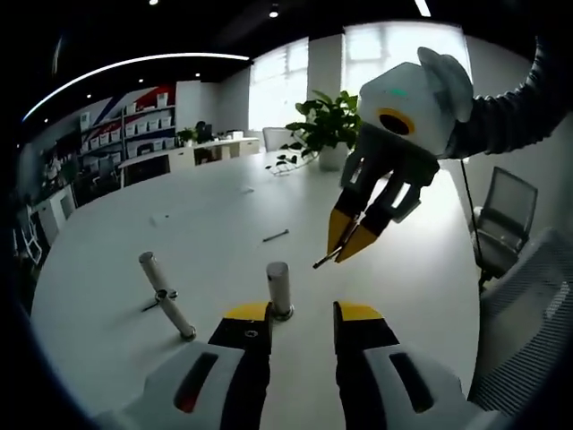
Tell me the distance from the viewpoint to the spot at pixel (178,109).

The camera is 373.9 centimeters from the spot at pixel (178,109).

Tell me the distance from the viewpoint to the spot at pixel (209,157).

The camera is 363.3 centimeters from the spot at pixel (209,157).

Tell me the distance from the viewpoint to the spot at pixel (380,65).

The camera is 173.4 centimeters from the spot at pixel (380,65).

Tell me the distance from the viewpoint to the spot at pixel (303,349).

The camera is 14.4 centimeters from the spot at pixel (303,349).

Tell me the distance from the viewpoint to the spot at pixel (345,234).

The camera is 17.4 centimeters from the spot at pixel (345,234).

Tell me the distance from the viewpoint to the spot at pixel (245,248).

The camera is 28.4 centimeters from the spot at pixel (245,248).

